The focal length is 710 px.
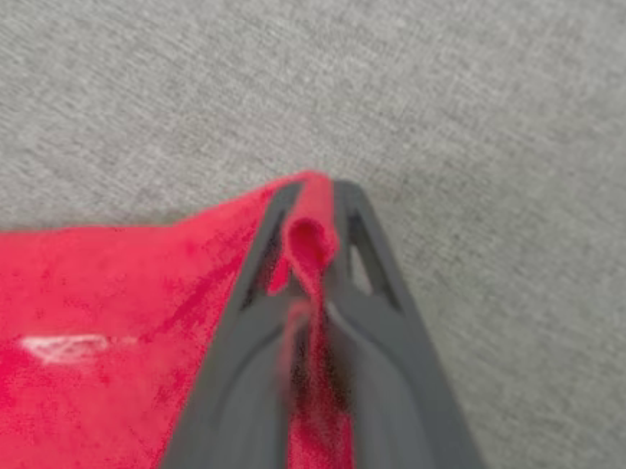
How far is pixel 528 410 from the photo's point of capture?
0.515 ft

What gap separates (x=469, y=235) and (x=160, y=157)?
0.072 m

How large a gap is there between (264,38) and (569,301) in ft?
0.300

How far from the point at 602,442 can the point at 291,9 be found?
11.9 cm

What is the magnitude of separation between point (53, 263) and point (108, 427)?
1.40 inches

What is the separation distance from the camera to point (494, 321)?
0.518 feet

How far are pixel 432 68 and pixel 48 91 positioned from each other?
0.089 m

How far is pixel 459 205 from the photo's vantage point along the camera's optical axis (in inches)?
6.28

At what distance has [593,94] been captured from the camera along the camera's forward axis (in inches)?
6.45

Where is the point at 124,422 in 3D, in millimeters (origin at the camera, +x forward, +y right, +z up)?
(148, -38, -38)

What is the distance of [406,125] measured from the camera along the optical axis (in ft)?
0.526

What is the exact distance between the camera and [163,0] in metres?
0.160

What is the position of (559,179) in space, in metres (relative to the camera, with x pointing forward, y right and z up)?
(0.161, 0.056, 0.013)

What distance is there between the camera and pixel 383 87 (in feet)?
0.528

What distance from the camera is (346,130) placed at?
15.9 cm

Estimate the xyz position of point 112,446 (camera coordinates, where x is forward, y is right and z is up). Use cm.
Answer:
(14.7, -4.1, -4.3)

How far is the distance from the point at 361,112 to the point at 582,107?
5.2 cm

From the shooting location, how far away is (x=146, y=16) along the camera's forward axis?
0.159 metres
